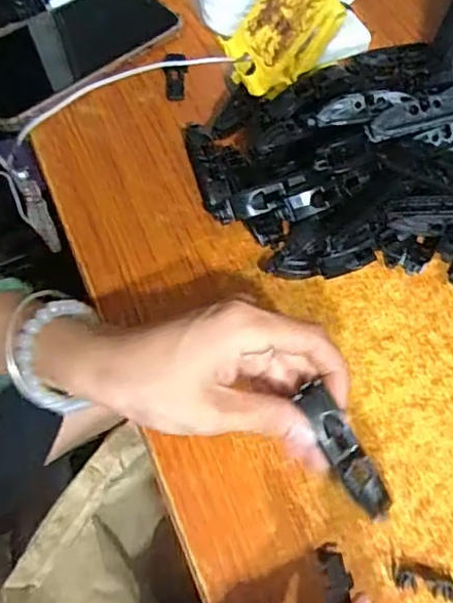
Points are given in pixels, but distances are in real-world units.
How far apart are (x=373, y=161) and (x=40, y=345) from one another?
0.218 meters

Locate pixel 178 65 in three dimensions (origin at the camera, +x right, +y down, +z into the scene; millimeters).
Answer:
(-39, -187, 440)

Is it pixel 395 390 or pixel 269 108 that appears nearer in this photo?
pixel 395 390

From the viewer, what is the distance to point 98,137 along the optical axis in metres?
0.420

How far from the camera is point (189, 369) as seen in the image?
0.278 meters

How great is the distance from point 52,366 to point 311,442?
13.0 cm

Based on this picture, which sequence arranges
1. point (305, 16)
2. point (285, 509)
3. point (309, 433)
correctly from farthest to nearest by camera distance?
point (305, 16)
point (285, 509)
point (309, 433)

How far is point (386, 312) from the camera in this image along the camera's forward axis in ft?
1.228

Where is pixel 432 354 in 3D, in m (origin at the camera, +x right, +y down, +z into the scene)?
(0.130, 0.033, 0.365)

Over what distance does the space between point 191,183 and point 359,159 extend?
121 mm

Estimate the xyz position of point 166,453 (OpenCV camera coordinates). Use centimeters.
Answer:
(-2.9, 7.7, 33.5)

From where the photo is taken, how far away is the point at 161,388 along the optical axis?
28.1cm

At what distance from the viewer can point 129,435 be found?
53.1 cm

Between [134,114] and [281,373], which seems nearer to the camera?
[281,373]

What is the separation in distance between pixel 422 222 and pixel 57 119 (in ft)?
0.879

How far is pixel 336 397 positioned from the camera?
0.965ft

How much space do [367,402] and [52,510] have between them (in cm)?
29.1

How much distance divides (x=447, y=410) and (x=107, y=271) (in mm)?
225

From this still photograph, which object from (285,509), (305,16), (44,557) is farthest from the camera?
(44,557)

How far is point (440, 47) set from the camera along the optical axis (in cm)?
38.8

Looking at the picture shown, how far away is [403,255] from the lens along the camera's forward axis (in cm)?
37.6

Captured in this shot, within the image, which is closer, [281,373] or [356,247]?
[281,373]

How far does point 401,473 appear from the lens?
0.338 meters
